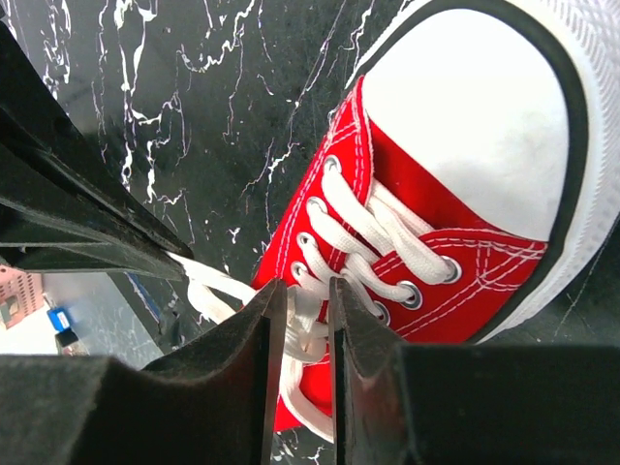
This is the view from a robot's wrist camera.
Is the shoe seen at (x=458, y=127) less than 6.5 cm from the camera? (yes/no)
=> No.
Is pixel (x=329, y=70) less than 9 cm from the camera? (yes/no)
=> No.
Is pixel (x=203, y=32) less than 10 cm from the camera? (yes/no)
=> No.
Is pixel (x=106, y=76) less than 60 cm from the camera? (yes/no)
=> Yes.
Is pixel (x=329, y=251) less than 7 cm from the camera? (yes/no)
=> No.
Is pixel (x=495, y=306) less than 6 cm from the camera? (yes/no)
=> No.
